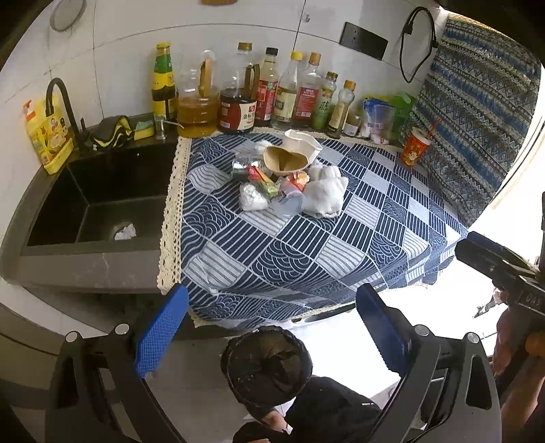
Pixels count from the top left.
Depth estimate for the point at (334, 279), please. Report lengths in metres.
The camera is 0.364 metres from the point at (334, 279).

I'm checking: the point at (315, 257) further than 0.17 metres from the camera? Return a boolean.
true

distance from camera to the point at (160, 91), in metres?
That's 0.406 metres.

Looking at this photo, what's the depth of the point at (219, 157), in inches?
18.2 inches from the camera.

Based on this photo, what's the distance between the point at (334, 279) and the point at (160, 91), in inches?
The distance is about 23.9 inches.

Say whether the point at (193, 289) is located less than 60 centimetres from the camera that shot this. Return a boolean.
true

